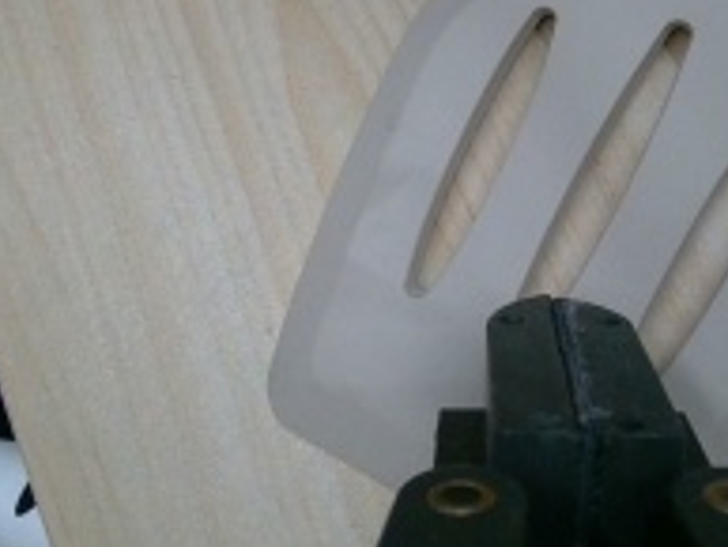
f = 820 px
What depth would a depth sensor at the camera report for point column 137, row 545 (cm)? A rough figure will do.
Around 12 centimetres
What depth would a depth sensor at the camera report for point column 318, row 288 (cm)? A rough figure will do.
Around 12 centimetres
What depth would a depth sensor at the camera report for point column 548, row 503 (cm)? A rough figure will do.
Around 7 centimetres
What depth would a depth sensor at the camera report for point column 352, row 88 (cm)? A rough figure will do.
Around 13 centimetres
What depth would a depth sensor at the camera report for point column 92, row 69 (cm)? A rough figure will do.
Around 14 centimetres
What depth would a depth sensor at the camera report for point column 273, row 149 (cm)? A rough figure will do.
Around 13 centimetres
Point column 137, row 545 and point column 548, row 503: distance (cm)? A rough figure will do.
Around 7 centimetres
